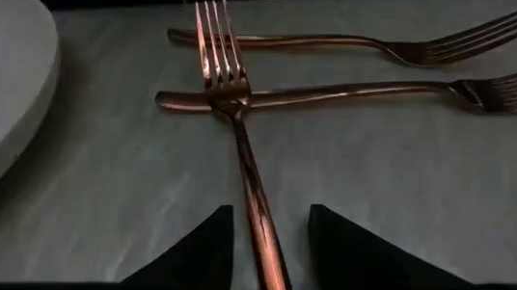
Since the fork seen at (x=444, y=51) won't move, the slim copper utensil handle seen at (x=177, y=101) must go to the right in the image to meet it.
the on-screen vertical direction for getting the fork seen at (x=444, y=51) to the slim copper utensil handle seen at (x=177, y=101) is down
